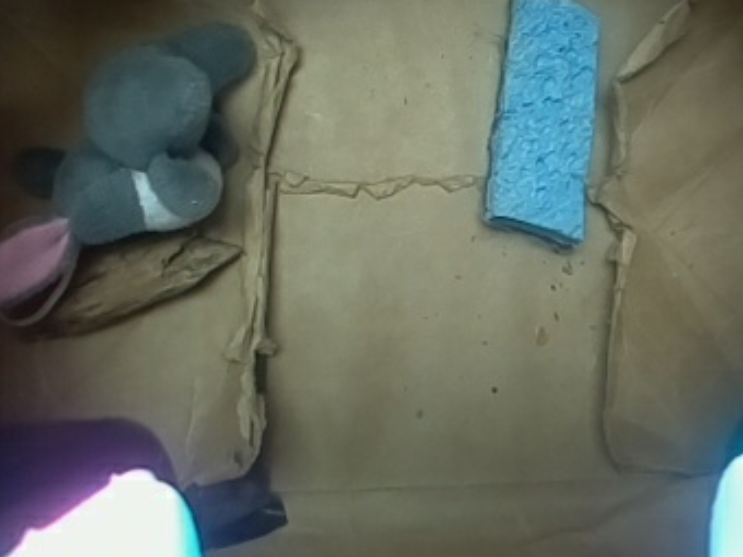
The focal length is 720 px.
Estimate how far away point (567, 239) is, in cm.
19.7
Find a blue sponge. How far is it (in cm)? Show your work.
Location: (547, 114)
Endpoints: (494, 112), (596, 122)
Apparent size = sqrt((596 - 494)**2 + (122 - 112)**2) = 102 px
Real size ~ 2.7 cm
Depth = focal length * real size / apparent size = 720 * 2.7 / 102 = 19.1 cm
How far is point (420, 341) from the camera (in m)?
0.205
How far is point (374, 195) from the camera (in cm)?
20.5
